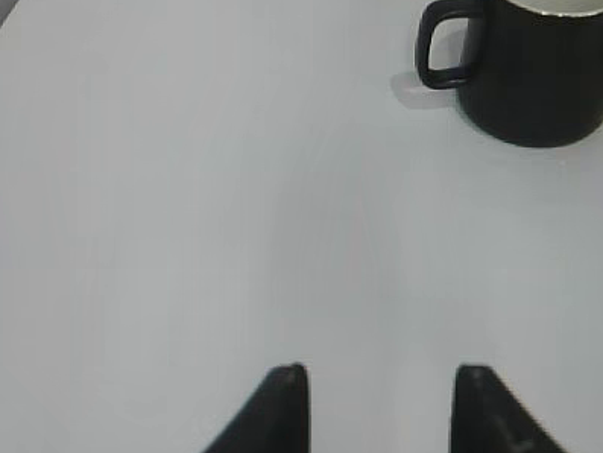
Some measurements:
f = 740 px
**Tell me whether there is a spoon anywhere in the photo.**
No, there's no spoon.

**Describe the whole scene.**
A black mug with a pale interior sits on a plain white surface at the upper right, partly cut off by the frame, with its handle pointing left. Two blurry dark gripper fingers reach in from the bottom edge. The rest of the surface is empty.

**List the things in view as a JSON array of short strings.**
["black mug", "white tabletop", "two dark gripper fingers"]

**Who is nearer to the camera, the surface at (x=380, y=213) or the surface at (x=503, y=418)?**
The surface at (x=503, y=418) is in front.

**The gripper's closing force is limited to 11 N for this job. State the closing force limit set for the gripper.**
The gripper's closing force is limited to 11 N.

